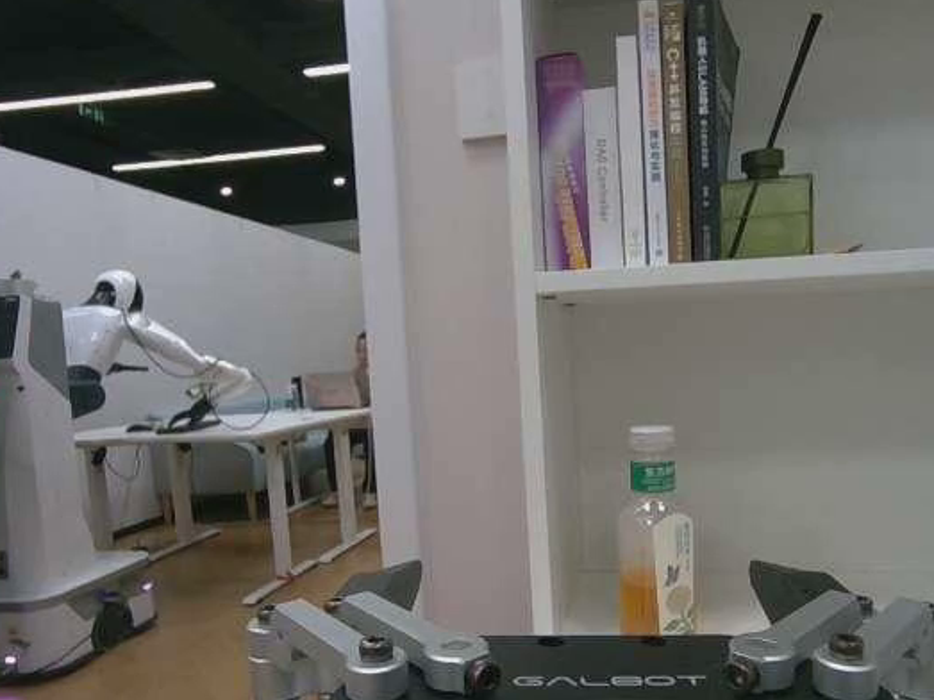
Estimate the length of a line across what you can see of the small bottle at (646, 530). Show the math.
Physical size ≈ 6.5 cm
Opposite edges: (618, 531), (691, 529)
Size in pixels = √((691 - 618)² + (531 - 529)²) = 73 px
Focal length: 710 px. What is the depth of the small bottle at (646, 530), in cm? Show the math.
Depth = focal length · physical size / size in pixels = 710 · 6.5 / 73 = 63.2 cm
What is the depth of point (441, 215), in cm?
86.9
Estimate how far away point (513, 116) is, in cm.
59.7
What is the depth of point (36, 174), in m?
3.628
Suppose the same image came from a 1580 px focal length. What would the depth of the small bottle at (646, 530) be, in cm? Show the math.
Depth = focal length · physical size / size in pixels = 1580 · 6.5 / 73 = 140.7 cm
